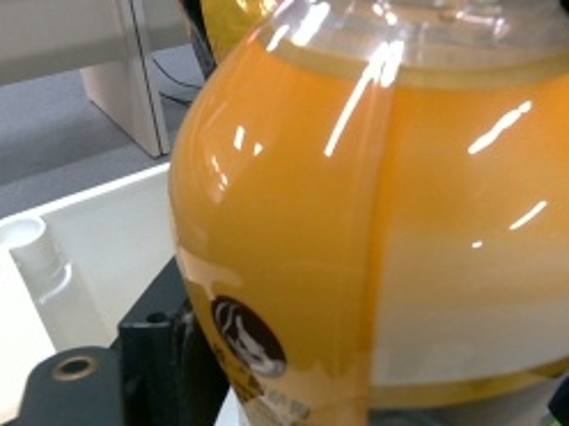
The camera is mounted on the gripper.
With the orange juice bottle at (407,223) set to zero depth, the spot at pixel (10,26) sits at 118.1 cm.
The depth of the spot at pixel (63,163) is 159.1 cm.
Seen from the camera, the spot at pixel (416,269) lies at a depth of 4.9 cm.
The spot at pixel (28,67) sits 129.5 cm from the camera.
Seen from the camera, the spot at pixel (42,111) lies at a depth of 189.1 cm.
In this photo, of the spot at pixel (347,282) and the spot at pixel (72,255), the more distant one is the spot at pixel (72,255).
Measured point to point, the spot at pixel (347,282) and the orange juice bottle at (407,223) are 0.9 cm apart.
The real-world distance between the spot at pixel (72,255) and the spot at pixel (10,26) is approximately 124.7 cm.
